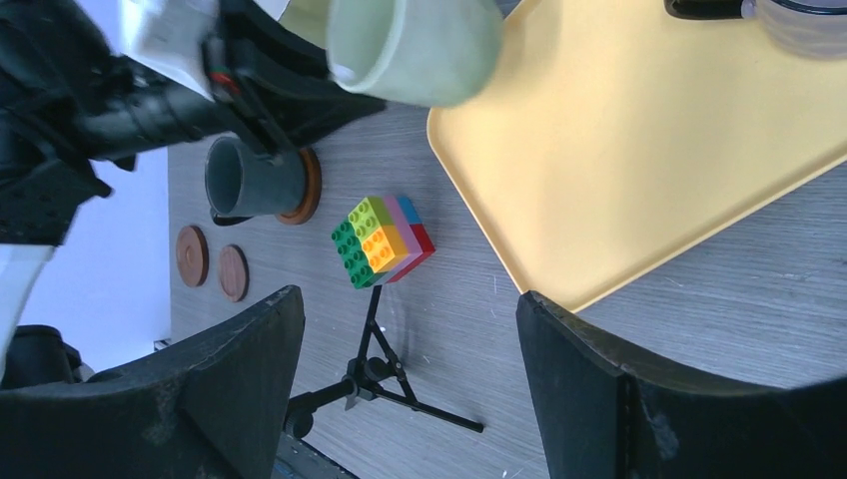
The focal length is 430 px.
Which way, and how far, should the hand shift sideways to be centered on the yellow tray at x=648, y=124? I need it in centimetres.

16.1 cm to the right

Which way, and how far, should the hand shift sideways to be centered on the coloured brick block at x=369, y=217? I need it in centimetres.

4.1 cm to the left

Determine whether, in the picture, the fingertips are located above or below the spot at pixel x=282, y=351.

above

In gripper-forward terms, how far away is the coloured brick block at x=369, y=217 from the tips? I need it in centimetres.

~19.0 cm

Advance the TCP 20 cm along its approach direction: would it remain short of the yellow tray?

no

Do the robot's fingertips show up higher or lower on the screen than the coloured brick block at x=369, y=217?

lower

